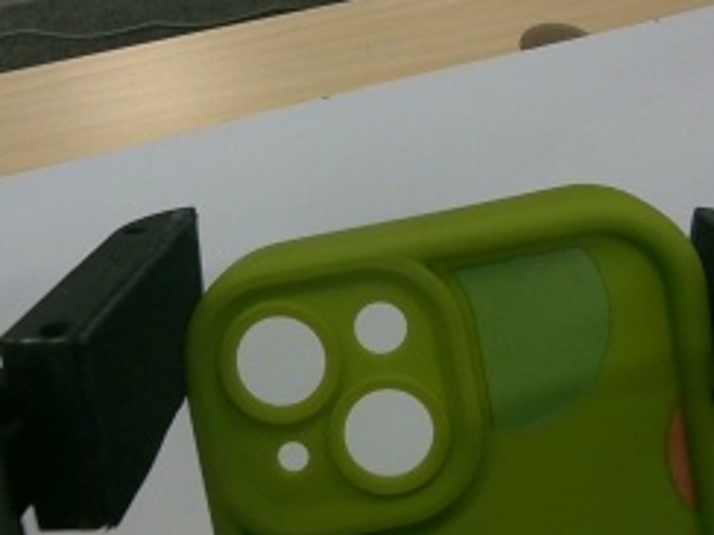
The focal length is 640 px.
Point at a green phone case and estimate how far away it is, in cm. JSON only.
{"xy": [452, 378], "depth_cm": 8.3}
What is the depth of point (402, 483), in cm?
8.2
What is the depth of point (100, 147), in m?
0.32
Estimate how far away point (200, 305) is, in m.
0.09
